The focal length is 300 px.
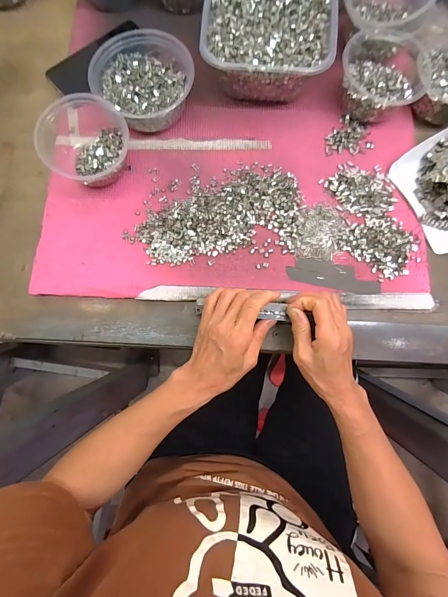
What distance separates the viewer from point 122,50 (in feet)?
1.32

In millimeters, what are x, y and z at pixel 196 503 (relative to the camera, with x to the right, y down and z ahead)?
(-29, 212, 314)

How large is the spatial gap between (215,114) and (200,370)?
37.3 cm

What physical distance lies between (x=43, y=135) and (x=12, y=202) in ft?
0.37

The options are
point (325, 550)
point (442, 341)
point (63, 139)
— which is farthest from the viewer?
point (63, 139)

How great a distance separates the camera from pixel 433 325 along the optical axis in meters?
0.39

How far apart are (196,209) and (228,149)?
4.27 inches

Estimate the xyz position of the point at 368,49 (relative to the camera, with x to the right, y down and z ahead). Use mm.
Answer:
(207, -358, 436)

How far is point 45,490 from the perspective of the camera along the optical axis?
29.5 centimetres

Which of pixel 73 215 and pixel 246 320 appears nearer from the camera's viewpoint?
pixel 246 320

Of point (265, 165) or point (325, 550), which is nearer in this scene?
point (325, 550)

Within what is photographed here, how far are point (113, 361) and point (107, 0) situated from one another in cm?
93.2

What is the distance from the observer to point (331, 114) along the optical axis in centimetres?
44.8

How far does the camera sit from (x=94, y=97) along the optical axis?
0.39 m

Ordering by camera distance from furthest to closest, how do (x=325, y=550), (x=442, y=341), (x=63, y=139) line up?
(x=63, y=139) → (x=442, y=341) → (x=325, y=550)

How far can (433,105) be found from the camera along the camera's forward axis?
1.382ft

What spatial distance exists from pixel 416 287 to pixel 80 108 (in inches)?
21.23

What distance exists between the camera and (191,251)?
0.41 m

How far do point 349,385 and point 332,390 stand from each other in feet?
0.07

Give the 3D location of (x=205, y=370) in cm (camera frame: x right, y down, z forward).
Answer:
(-2.0, 8.1, 34.0)

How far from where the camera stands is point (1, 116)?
1.515 ft

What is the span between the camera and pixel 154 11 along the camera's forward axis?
19.29 inches
